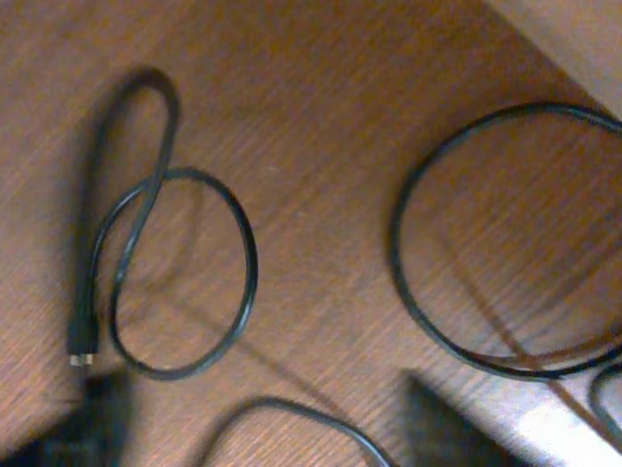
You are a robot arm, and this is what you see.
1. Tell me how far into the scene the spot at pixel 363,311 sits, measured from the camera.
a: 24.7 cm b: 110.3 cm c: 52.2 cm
a
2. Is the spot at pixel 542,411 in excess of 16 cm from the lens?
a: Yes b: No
a
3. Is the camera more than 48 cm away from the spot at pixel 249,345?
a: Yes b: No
b
